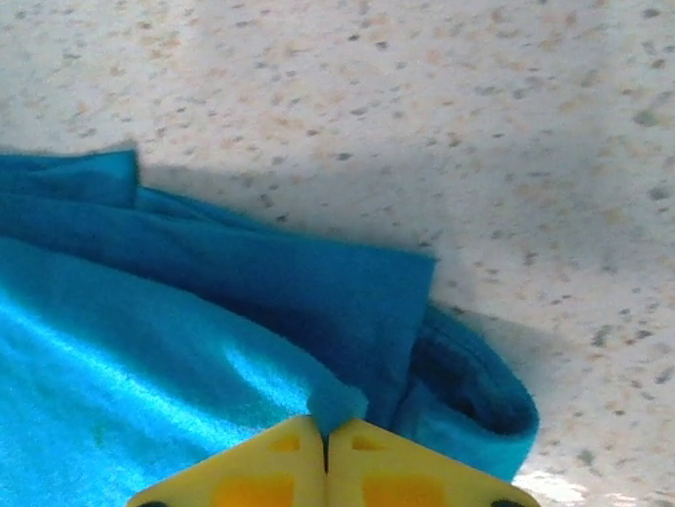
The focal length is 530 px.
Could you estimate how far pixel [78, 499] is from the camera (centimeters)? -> about 15.9 centimeters
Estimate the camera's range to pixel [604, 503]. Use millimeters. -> about 134 millimeters
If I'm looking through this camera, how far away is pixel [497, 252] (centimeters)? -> about 13.6 centimeters
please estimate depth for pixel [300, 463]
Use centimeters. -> about 7.2 centimeters
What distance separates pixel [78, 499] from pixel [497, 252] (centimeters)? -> about 14.6 centimeters
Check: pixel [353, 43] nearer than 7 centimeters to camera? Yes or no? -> no
